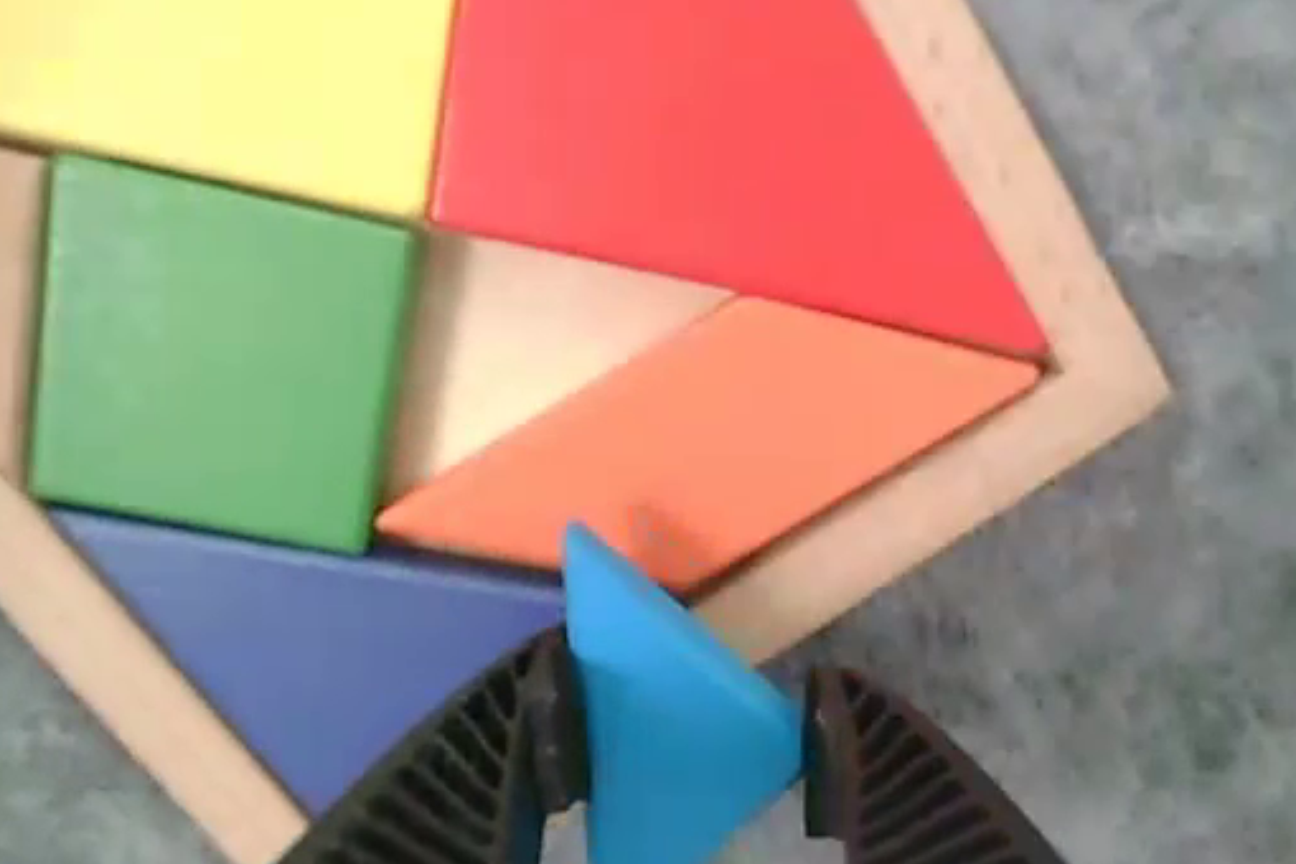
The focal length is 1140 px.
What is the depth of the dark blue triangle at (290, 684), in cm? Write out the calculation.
True size: about 2.7 cm
Endpoints: (279, 780), (307, 553)
Apparent size = sqrt((307 - 279)^2 + (780 - 553)^2) = 229 px
Depth = focal length * true size / apparent size = 1140 * 2.7 / 229 = 13.4 cm
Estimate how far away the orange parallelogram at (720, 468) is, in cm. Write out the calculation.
True size: about 2.6 cm
Endpoints: (647, 346), (766, 544)
Apparent size = sqrt((766 - 647)^2 + (544 - 346)^2) = 231 px
Depth = focal length * true size / apparent size = 1140 * 2.6 / 231 = 12.8 cm
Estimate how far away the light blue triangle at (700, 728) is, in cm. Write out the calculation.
True size: about 2.3 cm
Endpoints: (587, 738), (799, 721)
Apparent size = sqrt((799 - 587)^2 + (738 - 721)^2) = 213 px
Depth = focal length * true size / apparent size = 1140 * 2.3 / 213 = 12.3 cm
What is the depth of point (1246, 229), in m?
0.135
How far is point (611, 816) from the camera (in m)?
0.126
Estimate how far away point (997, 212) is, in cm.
12.3
